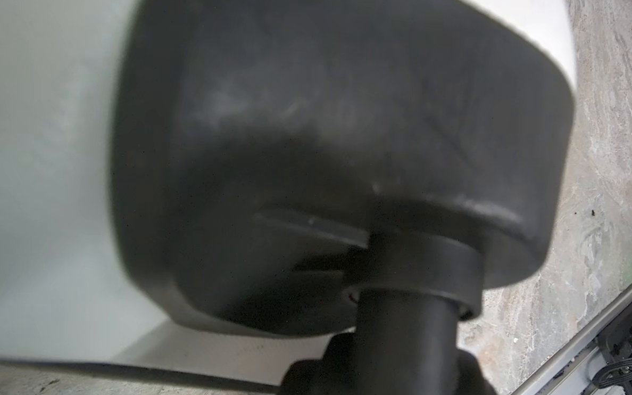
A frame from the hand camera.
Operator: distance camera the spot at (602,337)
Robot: Depth: 32.1 cm.
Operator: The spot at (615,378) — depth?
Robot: Approximately 30.6 cm.
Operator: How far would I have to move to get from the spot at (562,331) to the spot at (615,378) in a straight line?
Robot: Close to 7.3 cm.
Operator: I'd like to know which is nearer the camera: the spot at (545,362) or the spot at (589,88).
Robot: The spot at (545,362), it seems.
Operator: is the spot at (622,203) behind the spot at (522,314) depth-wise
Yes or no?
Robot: Yes.
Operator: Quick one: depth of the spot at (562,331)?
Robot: 31.9 cm or so.
